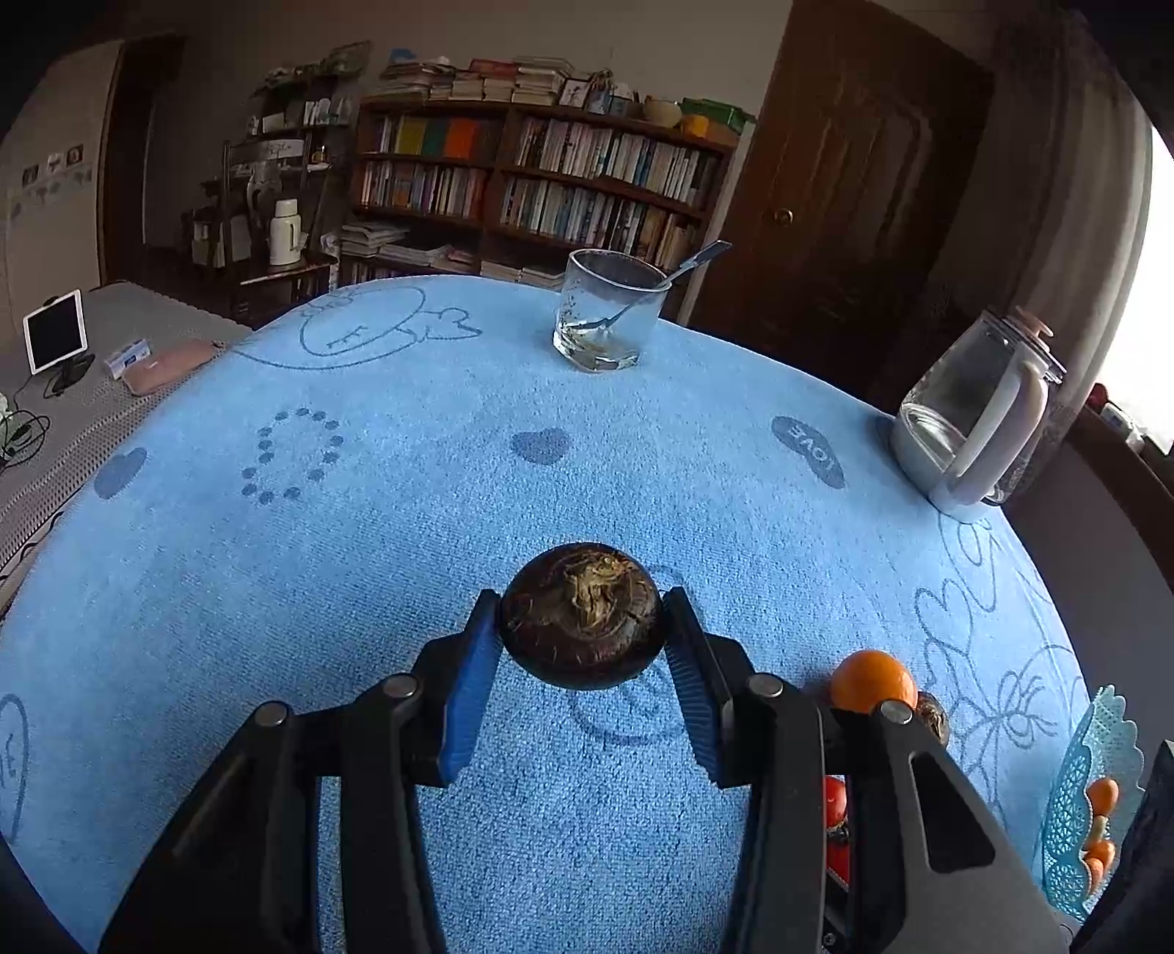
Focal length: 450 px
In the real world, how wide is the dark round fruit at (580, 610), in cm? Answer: Approximately 4.1 centimeters
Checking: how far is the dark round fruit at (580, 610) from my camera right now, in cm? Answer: Approximately 10.6 centimeters
